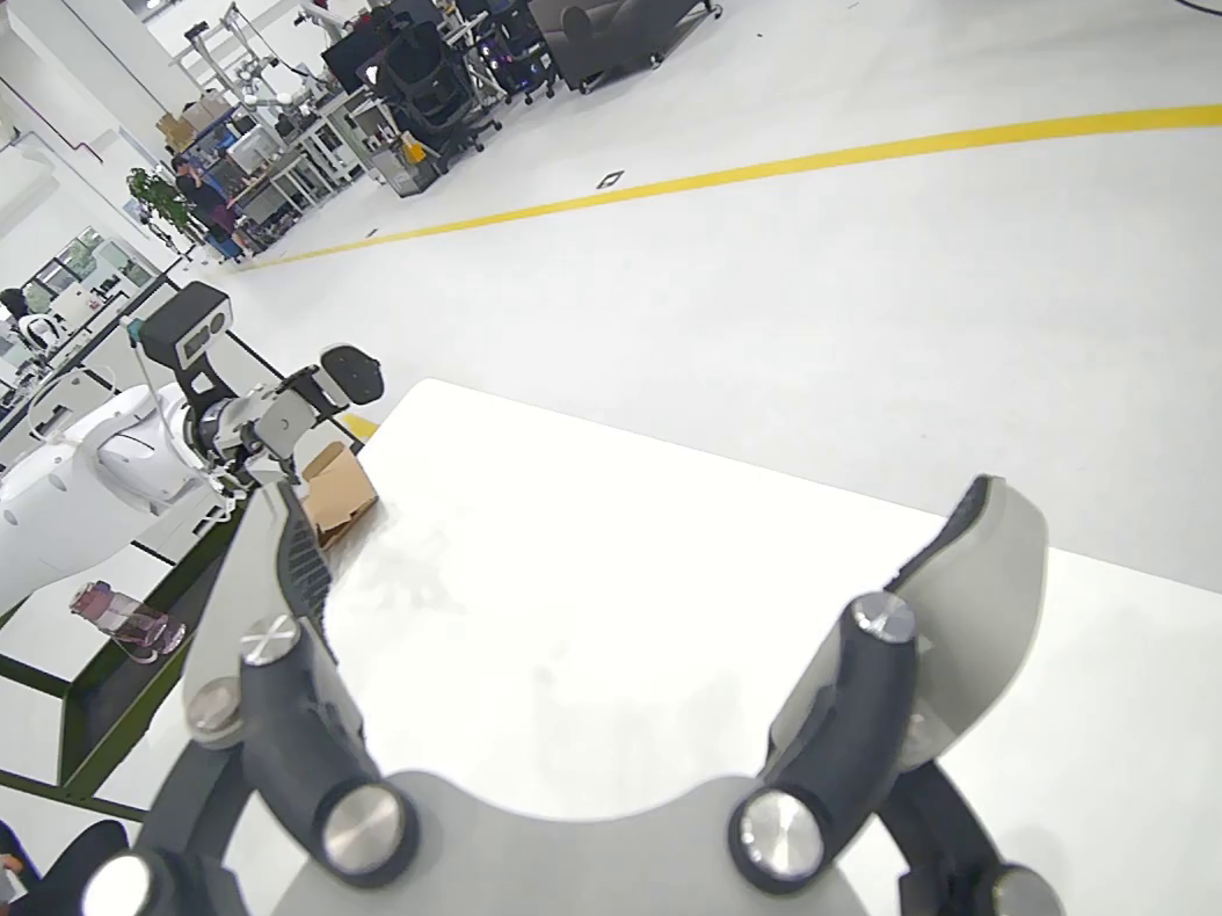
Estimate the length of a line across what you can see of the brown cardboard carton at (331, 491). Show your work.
True size ≈ 8.6 cm
Endpoints: (309, 464), (354, 521)
Size in the image = sqrt((354 - 309)^2 + (521 - 464)^2) = 73 px
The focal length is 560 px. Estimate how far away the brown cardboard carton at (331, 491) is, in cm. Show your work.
Distance = focal length * true size / size in the image = 560 * 8.6 / 73 = 66.0 cm
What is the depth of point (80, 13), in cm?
399.0
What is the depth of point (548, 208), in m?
2.610
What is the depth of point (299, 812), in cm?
6.1
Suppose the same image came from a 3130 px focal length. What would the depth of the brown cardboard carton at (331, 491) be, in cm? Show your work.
Distance = focal length * true size / size in the image = 3130 * 8.6 / 73 = 368.7 cm
